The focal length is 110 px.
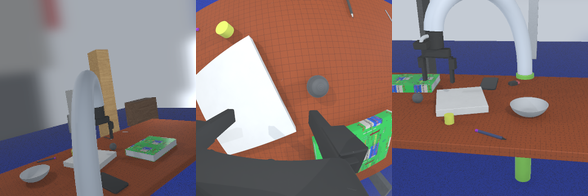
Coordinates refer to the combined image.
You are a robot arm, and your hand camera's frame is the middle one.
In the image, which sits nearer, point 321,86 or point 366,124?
point 321,86

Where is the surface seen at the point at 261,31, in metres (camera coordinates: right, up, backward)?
(-0.068, 0.144, -0.200)

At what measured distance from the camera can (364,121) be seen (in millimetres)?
243

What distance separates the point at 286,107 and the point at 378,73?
10.05 inches

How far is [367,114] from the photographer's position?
247 mm

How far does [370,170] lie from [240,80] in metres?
0.527

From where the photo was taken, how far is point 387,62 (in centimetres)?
22.7

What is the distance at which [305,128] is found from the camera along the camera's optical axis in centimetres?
24.3

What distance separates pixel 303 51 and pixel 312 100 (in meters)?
0.103

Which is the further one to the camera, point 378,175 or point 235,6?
point 378,175

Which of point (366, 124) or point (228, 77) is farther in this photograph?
point (366, 124)

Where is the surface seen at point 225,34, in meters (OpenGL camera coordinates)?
(-0.145, 0.138, -0.176)

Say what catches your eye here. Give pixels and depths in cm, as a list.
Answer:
- cap (224, 29): 16.5 cm
- ball (317, 86): 18.5 cm
- box (244, 95): 19.6 cm
- pen (350, 8): 19.1 cm

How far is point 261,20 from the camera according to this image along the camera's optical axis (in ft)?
0.639

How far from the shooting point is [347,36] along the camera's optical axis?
0.211 metres

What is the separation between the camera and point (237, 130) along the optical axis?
0.209 m

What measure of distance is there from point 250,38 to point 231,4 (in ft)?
0.485

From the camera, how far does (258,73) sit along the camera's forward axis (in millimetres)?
191
